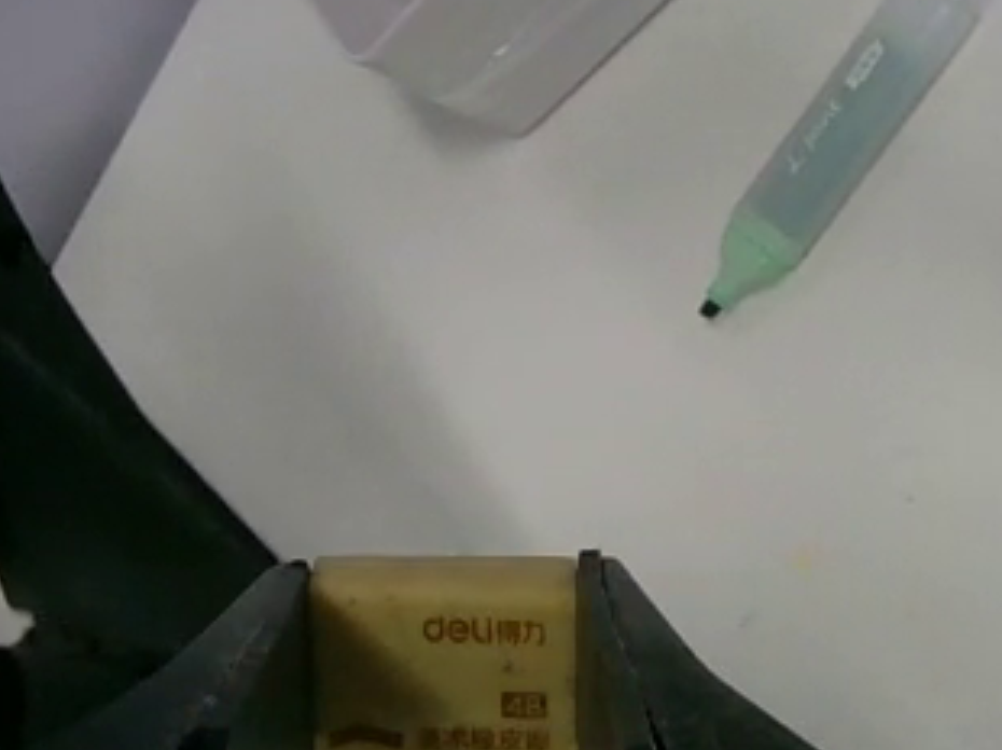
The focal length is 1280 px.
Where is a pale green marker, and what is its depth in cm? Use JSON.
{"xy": [929, 11], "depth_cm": 31.1}
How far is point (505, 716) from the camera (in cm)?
14.5
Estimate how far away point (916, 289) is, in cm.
31.2
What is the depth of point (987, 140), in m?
0.306
